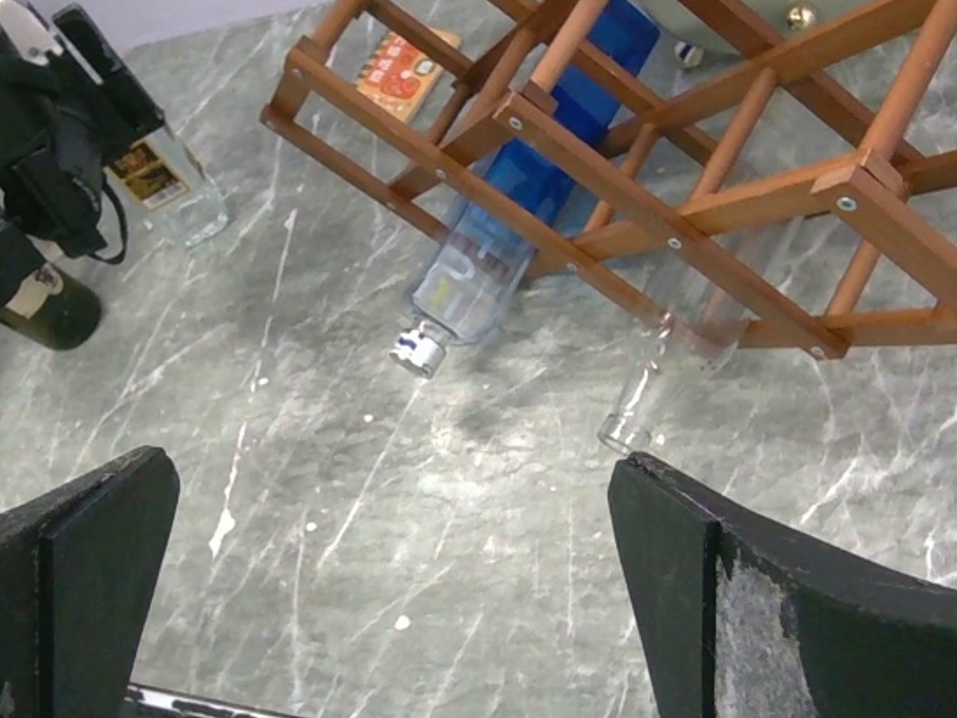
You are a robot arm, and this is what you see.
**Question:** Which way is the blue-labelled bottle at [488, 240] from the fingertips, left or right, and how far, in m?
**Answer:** 0.050 right

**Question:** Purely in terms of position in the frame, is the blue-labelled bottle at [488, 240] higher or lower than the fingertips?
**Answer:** higher

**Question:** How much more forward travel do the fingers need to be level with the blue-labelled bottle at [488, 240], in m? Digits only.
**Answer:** 0.320

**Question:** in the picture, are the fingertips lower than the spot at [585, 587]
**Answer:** no

